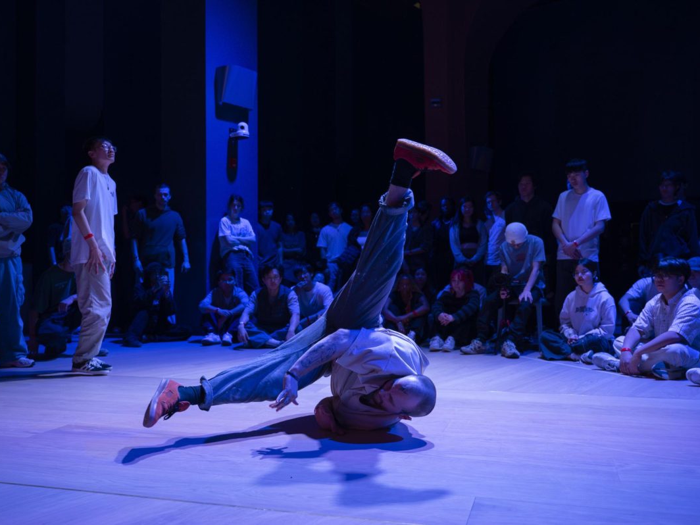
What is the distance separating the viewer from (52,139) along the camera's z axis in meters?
8.98

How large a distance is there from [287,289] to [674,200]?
11.3 feet

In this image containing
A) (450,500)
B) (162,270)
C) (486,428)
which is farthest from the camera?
(162,270)

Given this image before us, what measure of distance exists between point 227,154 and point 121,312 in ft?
7.64

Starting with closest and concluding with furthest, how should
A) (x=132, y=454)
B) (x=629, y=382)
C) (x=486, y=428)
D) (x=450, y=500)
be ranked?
1. (x=450, y=500)
2. (x=132, y=454)
3. (x=486, y=428)
4. (x=629, y=382)

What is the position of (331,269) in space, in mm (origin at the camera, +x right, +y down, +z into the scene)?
(-208, 76, 7729)

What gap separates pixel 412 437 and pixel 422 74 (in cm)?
989

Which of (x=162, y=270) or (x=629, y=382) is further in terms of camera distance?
(x=162, y=270)

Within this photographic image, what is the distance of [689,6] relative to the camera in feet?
27.5

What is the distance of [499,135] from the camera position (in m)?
9.96

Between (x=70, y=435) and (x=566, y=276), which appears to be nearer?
(x=70, y=435)

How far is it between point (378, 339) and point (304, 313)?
397cm

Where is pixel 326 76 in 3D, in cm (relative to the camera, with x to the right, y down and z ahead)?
(-37, -295, 1107)

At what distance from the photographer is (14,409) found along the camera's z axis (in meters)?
3.22

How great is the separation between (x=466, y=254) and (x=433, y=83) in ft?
10.7

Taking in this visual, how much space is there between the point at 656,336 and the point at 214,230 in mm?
4679

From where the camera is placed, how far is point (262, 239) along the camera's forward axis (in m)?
7.99

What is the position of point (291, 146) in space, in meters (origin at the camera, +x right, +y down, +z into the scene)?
(-0.92, -1.82, 10.95)

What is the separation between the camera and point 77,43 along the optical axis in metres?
9.41

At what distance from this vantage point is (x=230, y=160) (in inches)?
307

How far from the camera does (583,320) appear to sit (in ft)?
18.1

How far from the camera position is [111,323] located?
844 cm

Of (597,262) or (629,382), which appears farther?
(597,262)
